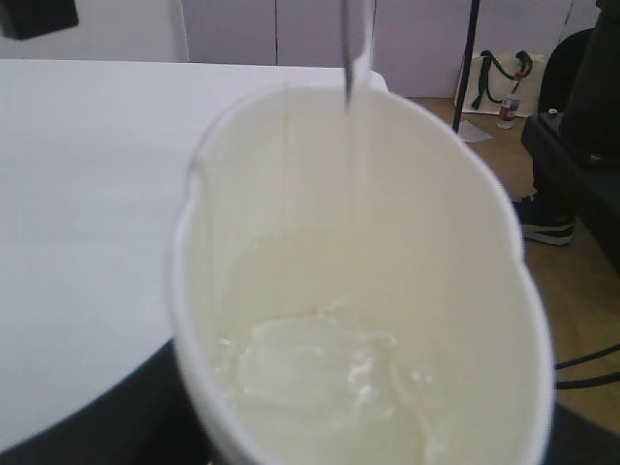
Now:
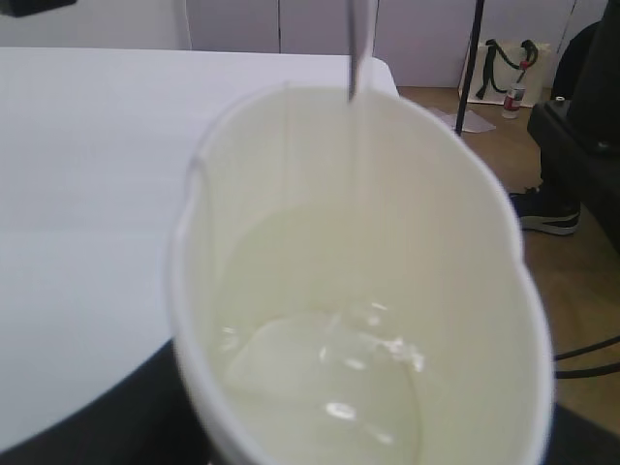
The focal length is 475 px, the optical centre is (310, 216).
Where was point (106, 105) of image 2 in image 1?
[102, 117]
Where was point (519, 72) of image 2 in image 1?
[514, 82]
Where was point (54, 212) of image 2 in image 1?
[50, 224]
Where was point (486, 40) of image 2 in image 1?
[481, 51]
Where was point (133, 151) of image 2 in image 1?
[129, 163]
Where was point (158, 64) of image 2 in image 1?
[155, 76]
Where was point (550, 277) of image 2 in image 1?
[547, 286]
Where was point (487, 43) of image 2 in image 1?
[482, 54]
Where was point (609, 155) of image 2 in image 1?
[602, 166]
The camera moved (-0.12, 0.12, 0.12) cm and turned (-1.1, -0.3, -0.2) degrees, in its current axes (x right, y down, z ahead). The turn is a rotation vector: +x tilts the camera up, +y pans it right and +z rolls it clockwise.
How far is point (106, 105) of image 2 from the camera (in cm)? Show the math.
In image 1: (102, 117)
Lens distortion: small
Without the rotation = (102, 117) rotated by (1.1, 0.3, 0.2) degrees = (104, 107)
Shift in x = 104 - 106 = -2 px, too small to triangulate
Depth ≈ 42.5 cm
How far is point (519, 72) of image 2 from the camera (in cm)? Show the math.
In image 1: (514, 82)
Lens distortion: small
Without the rotation = (514, 82) rotated by (1.1, 0.3, 0.2) degrees = (519, 73)
Shift in y = 73 - 72 = 1 px, too small to triangulate
Depth ≈ 196.9 cm
